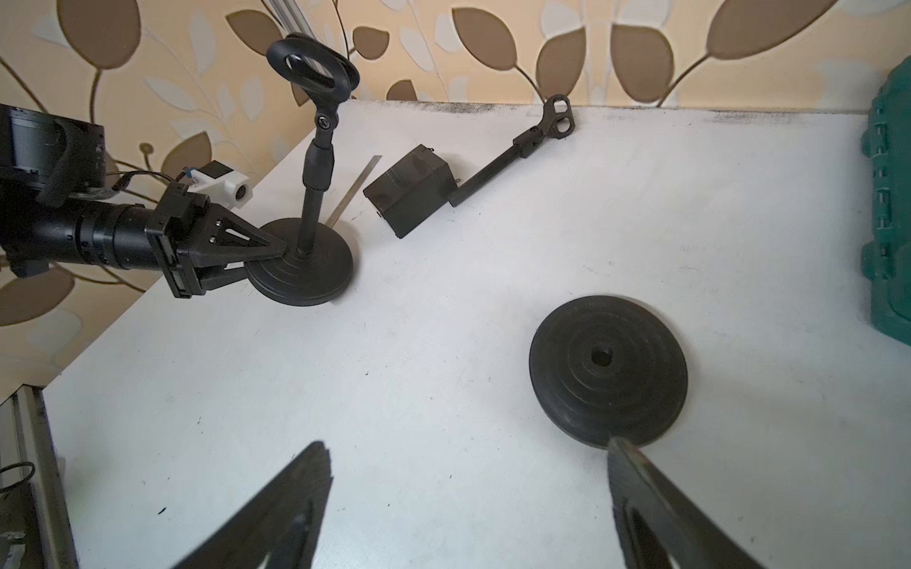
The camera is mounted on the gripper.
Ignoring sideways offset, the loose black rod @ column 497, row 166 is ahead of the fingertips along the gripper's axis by 36.4cm.
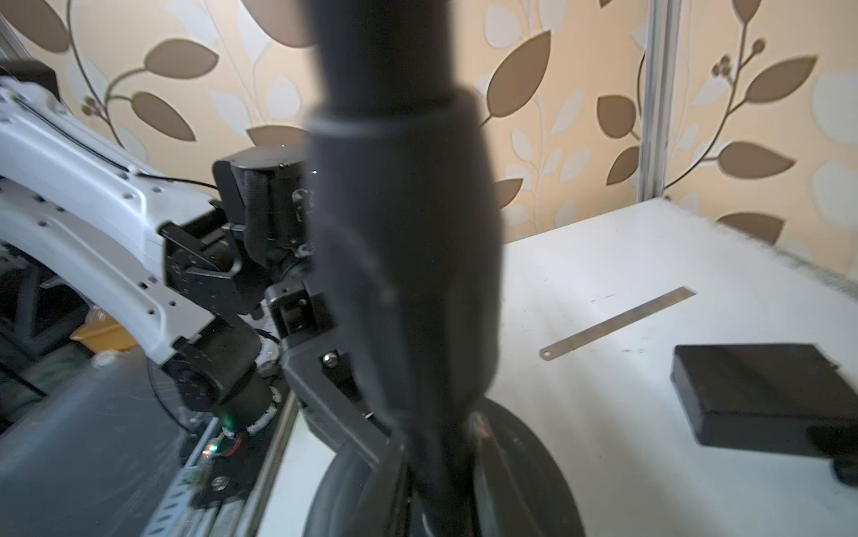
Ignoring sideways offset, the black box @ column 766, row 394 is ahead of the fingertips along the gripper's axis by 10.8cm.
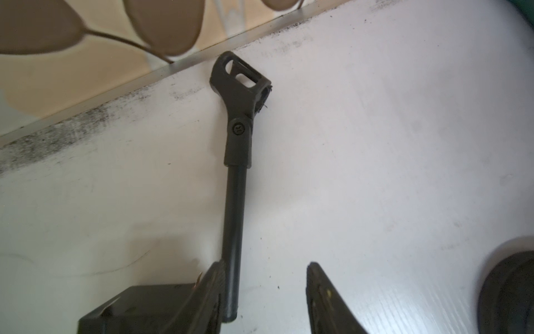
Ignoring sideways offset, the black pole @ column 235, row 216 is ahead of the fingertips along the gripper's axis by 5.5cm.
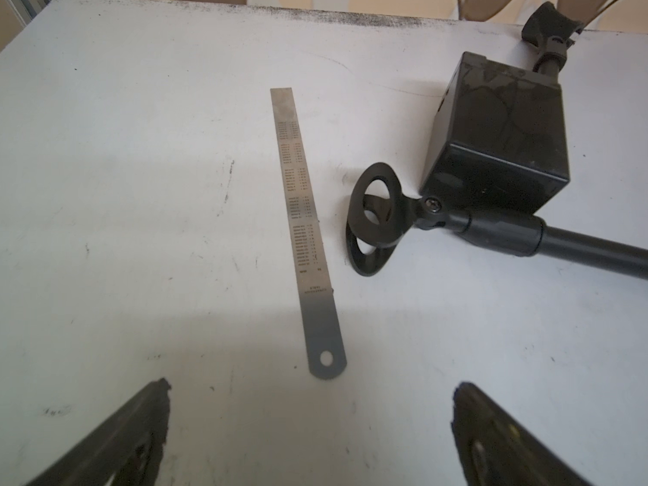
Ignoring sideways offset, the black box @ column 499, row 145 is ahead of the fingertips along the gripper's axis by 11.1cm.
